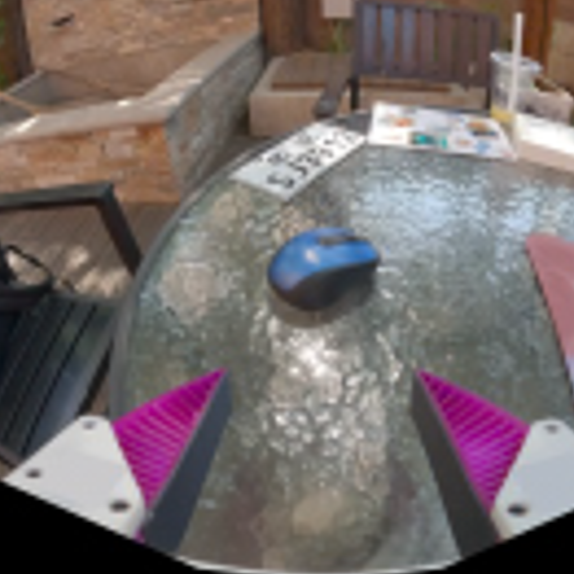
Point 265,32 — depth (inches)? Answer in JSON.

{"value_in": 101.0}

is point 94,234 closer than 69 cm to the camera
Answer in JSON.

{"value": false}

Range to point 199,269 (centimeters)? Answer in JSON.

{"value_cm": 33.2}

